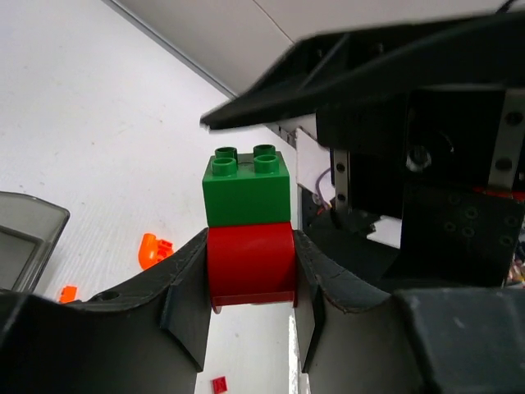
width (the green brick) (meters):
0.030
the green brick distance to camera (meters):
0.113
